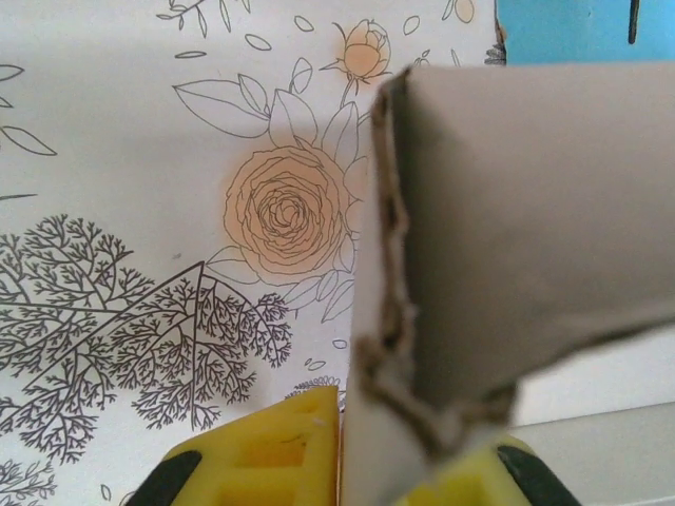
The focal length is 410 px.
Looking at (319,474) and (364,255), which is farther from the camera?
(364,255)

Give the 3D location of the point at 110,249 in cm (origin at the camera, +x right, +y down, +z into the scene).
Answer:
(-5.7, -0.1, 10.1)

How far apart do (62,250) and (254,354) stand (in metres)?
0.06

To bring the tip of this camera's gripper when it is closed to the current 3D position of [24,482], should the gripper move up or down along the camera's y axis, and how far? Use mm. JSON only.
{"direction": "down", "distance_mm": 21}

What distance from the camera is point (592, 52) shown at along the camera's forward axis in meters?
0.15

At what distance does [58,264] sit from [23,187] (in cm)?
1.9

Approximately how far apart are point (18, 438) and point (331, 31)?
0.14 meters

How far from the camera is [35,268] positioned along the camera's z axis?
3.71 inches

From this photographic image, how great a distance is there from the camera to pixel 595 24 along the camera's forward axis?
0.492ft

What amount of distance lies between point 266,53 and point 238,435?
98 mm

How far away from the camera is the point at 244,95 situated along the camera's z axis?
4.43 inches

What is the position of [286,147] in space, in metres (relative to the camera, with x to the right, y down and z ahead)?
(-0.016, -0.031, 0.120)

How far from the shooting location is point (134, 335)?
0.347 feet

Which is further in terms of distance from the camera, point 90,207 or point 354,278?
point 354,278

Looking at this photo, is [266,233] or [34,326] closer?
[34,326]

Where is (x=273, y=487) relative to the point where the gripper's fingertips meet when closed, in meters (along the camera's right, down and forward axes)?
(-0.012, 0.000, -0.035)

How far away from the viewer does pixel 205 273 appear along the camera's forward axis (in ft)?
0.37

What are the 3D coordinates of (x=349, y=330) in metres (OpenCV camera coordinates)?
(0.003, 0.026, 0.137)

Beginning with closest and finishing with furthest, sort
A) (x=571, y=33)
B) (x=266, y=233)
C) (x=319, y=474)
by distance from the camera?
(x=319, y=474), (x=266, y=233), (x=571, y=33)

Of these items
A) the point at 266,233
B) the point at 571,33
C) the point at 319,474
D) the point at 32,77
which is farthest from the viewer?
the point at 571,33

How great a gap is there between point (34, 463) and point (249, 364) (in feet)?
0.18

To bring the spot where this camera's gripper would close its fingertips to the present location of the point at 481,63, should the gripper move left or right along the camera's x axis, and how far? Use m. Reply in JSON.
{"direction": "right", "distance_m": 0.051}

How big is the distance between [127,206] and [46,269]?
0.02 m

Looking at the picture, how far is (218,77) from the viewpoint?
0.358ft

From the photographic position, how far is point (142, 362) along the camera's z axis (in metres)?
0.11

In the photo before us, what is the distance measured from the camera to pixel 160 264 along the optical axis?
0.351ft

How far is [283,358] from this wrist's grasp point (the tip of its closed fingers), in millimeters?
39
